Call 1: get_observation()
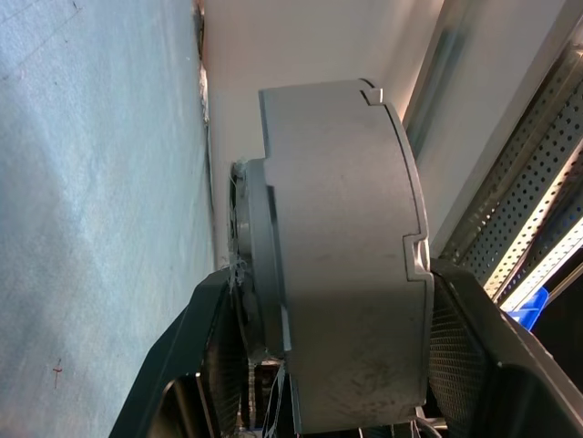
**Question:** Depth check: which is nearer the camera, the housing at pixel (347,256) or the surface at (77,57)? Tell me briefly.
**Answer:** I'd say the housing at pixel (347,256).

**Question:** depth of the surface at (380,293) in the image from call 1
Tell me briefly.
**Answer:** Somewhere near 70 mm.

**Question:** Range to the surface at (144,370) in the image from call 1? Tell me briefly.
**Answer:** The camera is 65 mm from the surface at (144,370) in the image from call 1.

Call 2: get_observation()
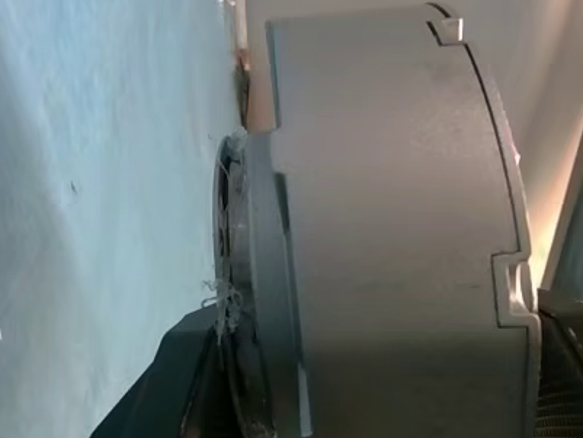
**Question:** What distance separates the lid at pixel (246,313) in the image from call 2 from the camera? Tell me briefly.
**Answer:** I'd say 80 mm.

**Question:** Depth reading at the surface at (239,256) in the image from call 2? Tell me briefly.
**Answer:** Roughly 81 mm.

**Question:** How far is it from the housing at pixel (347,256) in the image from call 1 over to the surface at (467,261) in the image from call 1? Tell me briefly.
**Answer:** Close to 929 mm.

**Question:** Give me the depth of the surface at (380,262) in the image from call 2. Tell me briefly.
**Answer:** The depth is 74 mm.

